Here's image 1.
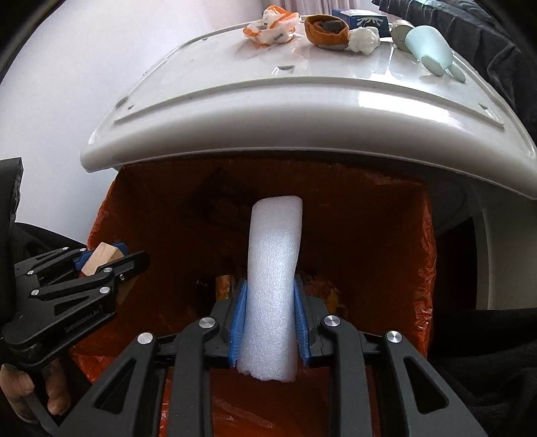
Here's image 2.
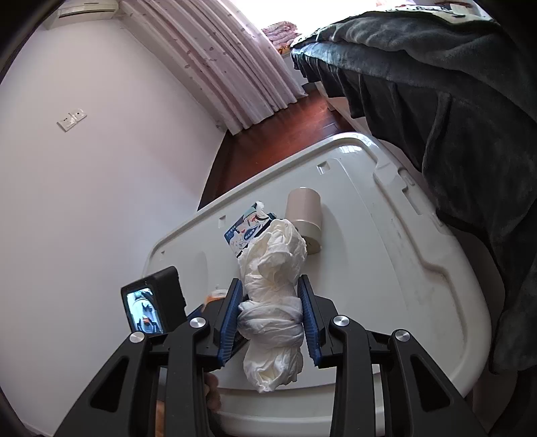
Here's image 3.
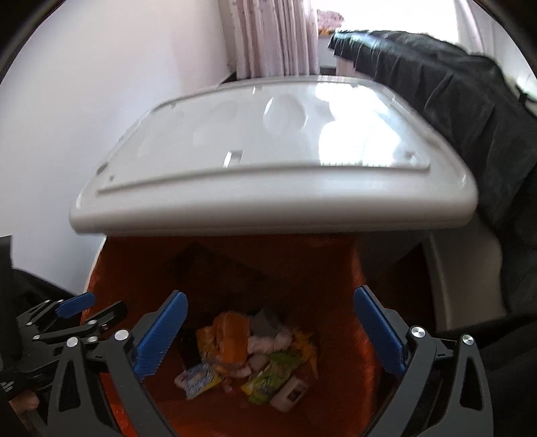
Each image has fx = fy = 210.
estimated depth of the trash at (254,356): 37.6cm.
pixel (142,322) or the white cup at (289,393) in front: Pixel (142,322).
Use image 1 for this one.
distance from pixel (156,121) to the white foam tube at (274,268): 15.8cm.
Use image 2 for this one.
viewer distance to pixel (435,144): 15.0cm.
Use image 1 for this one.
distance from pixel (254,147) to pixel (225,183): 8.7cm.
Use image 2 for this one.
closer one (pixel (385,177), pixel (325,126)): Pixel (385,177).
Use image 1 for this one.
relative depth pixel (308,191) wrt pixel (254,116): 6.6cm.
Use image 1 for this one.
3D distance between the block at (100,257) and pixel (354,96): 22.6cm.
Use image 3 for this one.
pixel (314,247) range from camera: 21.2cm.
